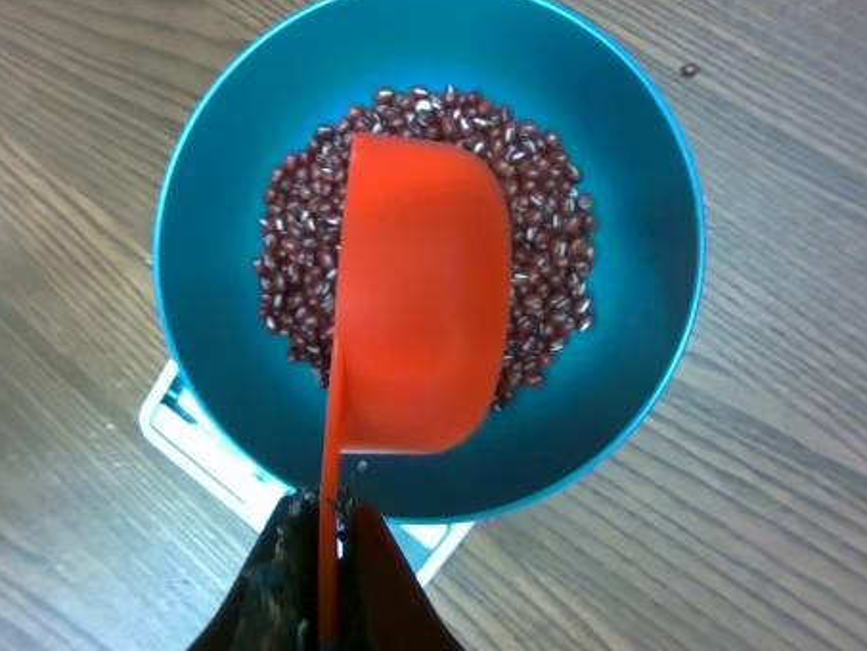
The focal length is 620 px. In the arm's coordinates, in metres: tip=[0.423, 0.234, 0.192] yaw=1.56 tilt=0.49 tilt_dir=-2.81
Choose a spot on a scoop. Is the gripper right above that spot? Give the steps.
Scoop: pixel (422, 284)
Spot straight below the gripper: (417, 393)
Offset right in the image ≈ 0.013 m
Offset up in the image ≈ 0.038 m
Image right, in the arm's axes = (cos(yaw), sin(yaw)) = (cos(1.56), sin(1.56)) = (0.011, 1.000)
Image up, in the arm's axes = (-sin(yaw), cos(yaw)) = (-1.000, 0.011)
Move = offset right * image right + offset up * image up = 0.013 * (0.011, 1.000) + 0.038 * (-1.000, 0.011) = (-0.038, 0.013) m
Target = tip + move = (0.423, 0.234) + (-0.038, 0.013) = (0.385, 0.247) m
Length of the move = sqrt((-0.038)^2 + 0.013^2) = 0.040 m
Lined up (within 0.02 m)? 0.040 >= 0.02, so no
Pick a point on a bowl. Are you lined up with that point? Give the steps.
Bowl: pixel (435, 31)
Spot straight below the gripper: (417, 393)
Offset right in the image ≈ 0.011 m
Offset up in the image ≈ 0.130 m
Image right, in the arm's axes = (cos(yaw), sin(yaw)) = (cos(1.56), sin(1.56)) = (0.011, 1.000)
Image up, in the arm's axes = (-sin(yaw), cos(yaw)) = (-1.000, 0.011)
Move = offset right * image right + offset up * image up = 0.011 * (0.011, 1.000) + 0.130 * (-1.000, 0.011) = (-0.130, 0.012) m
Target = tip + move = (0.423, 0.234) + (-0.130, 0.012) = (0.293, 0.246) m
Length of the move = sqrt((-0.130)^2 + 0.012^2) = 0.131 m
Lined up (within 0.02 m)? 0.131 >= 0.02, so no
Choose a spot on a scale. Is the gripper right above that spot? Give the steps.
Scale: pixel (180, 429)
Spot straight below the gripper: (417, 393)
Offset right in the image ≈ -0.110 m
Offset up in the image ≈ -0.019 m
Image right, in the arm's axes = (cos(yaw), sin(yaw)) = (cos(1.56), sin(1.56)) = (0.011, 1.000)
Image up, in the arm's axes = (-sin(yaw), cos(yaw)) = (-1.000, 0.011)
Move = offset right * image right + offset up * image up = -0.110 * (0.011, 1.000) + (-0.019) * (-1.000, 0.011) = (0.018, -0.110) m
Target = tip + move = (0.423, 0.234) + (0.018, -0.110) = (0.441, 0.124) m
Length of the move = sqrt(0.018^2 + (-0.110)^2) = 0.111 m
Lined up (within 0.02 m)? 0.111 >= 0.02, so no
